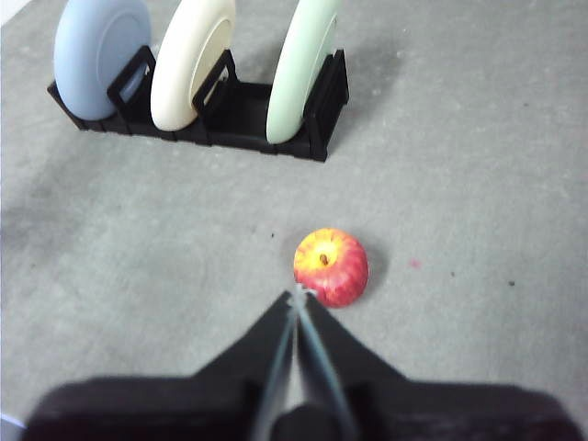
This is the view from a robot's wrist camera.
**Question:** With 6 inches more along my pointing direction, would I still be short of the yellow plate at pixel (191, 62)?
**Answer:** yes

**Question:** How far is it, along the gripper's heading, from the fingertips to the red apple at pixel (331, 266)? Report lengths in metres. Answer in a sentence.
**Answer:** Ignoring sideways offset, the red apple at pixel (331, 266) is ahead of the fingertips along the gripper's pointing direction by 0.216 metres.

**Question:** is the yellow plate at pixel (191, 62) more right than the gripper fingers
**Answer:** no

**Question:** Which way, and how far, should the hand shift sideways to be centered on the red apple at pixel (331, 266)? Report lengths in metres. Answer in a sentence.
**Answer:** The lateral shift required before the jaws line up with the red apple at pixel (331, 266) is 0.027 metres right.

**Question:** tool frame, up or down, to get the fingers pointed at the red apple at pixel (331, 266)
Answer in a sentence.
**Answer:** To aim directly at the red apple at pixel (331, 266), the end effector must shift, in its own frame, down.

